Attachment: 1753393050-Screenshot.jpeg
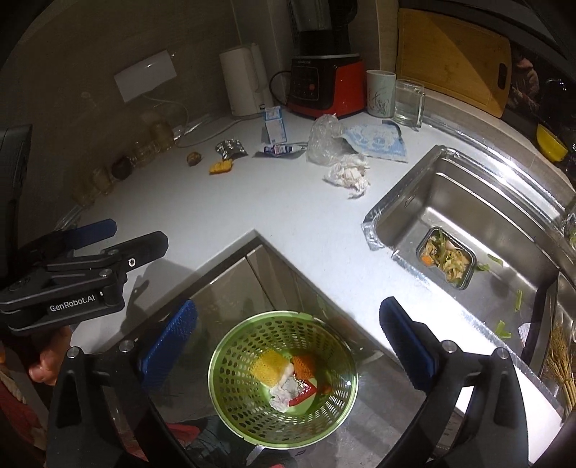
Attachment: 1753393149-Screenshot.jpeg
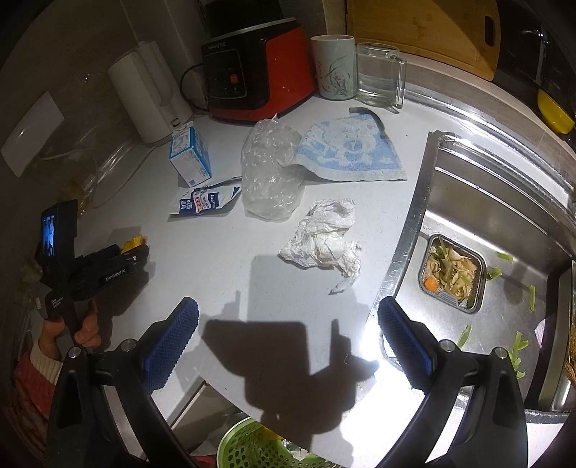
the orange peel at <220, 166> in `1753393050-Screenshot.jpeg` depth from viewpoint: 44.9cm
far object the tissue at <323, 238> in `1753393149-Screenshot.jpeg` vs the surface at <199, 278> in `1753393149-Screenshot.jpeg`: the surface at <199, 278> in `1753393149-Screenshot.jpeg`
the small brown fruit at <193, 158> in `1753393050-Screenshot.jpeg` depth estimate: 48.3cm
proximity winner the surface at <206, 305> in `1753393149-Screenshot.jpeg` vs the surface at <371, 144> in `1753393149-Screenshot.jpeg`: the surface at <206, 305> in `1753393149-Screenshot.jpeg`
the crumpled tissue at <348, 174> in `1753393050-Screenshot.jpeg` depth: 34.3cm
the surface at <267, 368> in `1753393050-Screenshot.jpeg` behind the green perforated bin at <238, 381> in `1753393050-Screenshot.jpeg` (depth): 8.6cm
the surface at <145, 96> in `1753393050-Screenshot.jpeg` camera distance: 49.4cm
